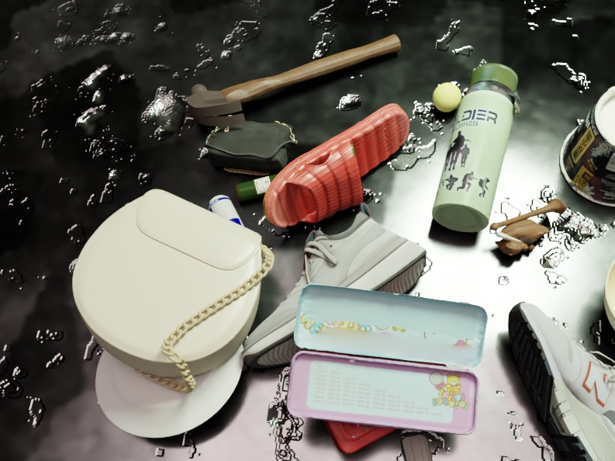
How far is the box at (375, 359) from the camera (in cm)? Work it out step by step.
Opposite edges: (294, 337), (481, 359)
Physical size parallel to the image plane ≈ 20.7 cm
Apparent size = √((481 − 294)² + (359 − 337)²) = 188 px
Focal length ≈ 710 px
Distance = focal length × physical size ÷ apparent size = 710 × 20.7 ÷ 188 = 78.2 cm
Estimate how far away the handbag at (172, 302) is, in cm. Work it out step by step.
Opposite edges: (82, 250), (250, 327)
Physical size parallel to the image plane ≈ 22.1 cm
Apparent size = √((250 − 82)² + (327 − 250)²) = 185 px
Distance = focal length × physical size ÷ apparent size = 710 × 22.1 ÷ 185 = 84.8 cm
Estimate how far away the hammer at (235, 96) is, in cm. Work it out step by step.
Opposite edges: (186, 101), (401, 47)
Physical size parallel to the image plane ≈ 31.9 cm
Apparent size = √((401 − 186)² + (101 − 47)²) = 222 px
Distance = focal length × physical size ÷ apparent size = 710 × 31.9 ÷ 222 = 102.0 cm
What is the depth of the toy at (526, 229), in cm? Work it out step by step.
Opposite edges: (495, 234), (566, 206)
Physical size parallel to the image plane ≈ 9.9 cm
Apparent size = √((566 − 495)² + (234 − 206)²) = 76 px
Distance = focal length × physical size ÷ apparent size = 710 × 9.9 ÷ 76 = 92.5 cm
